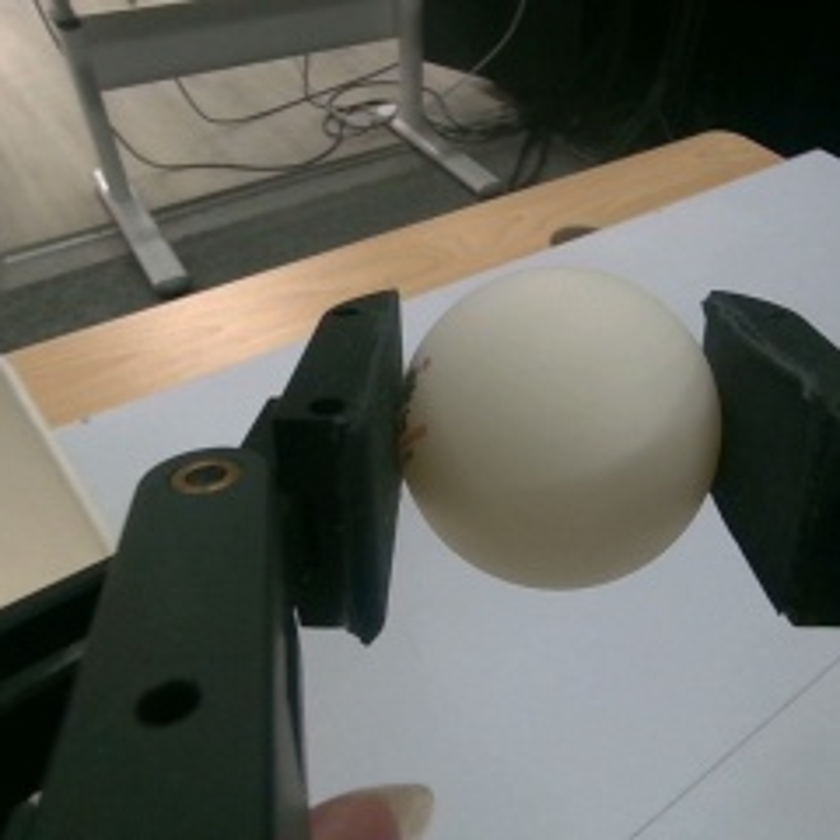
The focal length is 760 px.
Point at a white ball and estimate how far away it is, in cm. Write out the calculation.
Position in the image: (561, 425)
Endpoints: (407, 428), (719, 428)
Apparent size = 719 − 407 = 312 px
Real size ≈ 4.3 cm
Depth = focal length × real size ÷ apparent size = 760 × 4.3 ÷ 312 = 10.5 cm
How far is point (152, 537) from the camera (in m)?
0.07
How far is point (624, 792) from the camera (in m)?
0.27
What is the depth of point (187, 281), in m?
1.57
